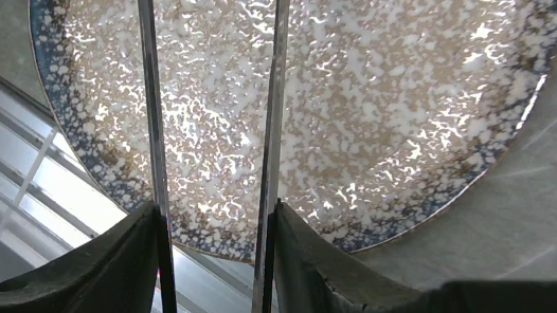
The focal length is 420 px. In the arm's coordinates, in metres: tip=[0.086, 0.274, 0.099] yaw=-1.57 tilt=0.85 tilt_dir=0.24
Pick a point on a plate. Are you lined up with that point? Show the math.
Plate: at (392, 99)
Going straight down, the gripper lands at: (260, 185)
Error right in the picture ≈ 0.067 m
Error up in the picture ≈ 0.046 m
Picture right, in the arm's axes = (cos(yaw), sin(yaw)) = (cos(-1.57), sin(-1.57)) = (0.001, -1.000)
Picture up, in the arm's axes = (-sin(yaw), cos(yaw)) = (1.000, 0.001)
Move = error right × picture right + error up × picture up = 0.067 × (0.001, -1.000) + 0.046 × (1.000, 0.001) = (0.046, -0.067) m
Target = tip + move = (0.086, 0.274) + (0.046, -0.067) = (0.132, 0.207) m
Distance to move = √(0.046² + (-0.067)²) = 0.081 m
Lined up (within 0.02 m)? 0.081 ≥ 0.02, so no
